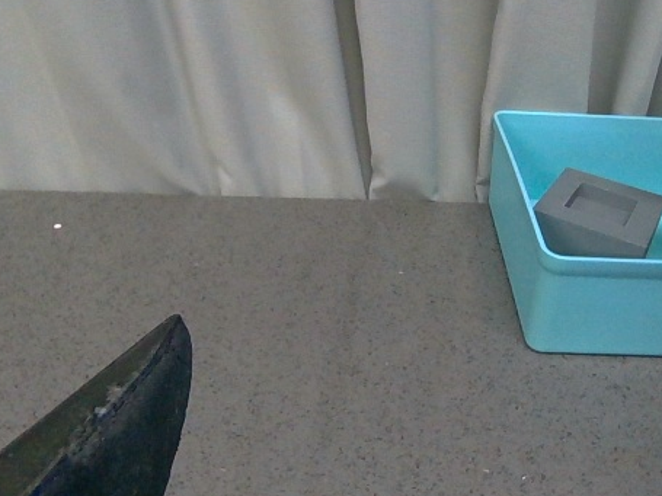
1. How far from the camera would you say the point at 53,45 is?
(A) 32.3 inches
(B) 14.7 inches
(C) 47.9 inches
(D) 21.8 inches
(D) 21.8 inches
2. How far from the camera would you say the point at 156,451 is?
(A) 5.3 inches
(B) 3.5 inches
(B) 3.5 inches
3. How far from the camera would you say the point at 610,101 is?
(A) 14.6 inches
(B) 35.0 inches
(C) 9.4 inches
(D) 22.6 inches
(D) 22.6 inches
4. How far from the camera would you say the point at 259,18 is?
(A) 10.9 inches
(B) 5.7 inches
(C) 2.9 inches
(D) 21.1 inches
(D) 21.1 inches
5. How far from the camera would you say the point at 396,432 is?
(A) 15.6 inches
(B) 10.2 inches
(A) 15.6 inches
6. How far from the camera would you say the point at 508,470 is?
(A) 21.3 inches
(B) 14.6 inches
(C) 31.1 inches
(B) 14.6 inches
